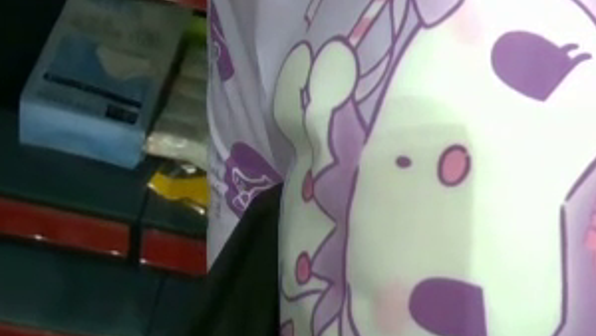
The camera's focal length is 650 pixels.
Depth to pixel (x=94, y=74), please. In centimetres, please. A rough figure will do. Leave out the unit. 71
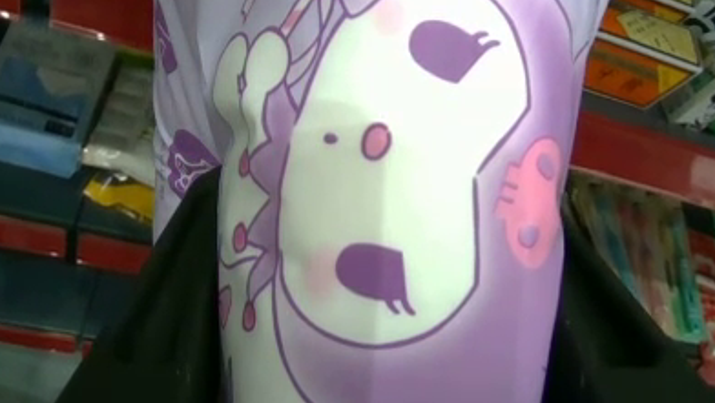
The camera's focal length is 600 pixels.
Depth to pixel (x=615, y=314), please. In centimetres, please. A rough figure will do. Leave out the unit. 9
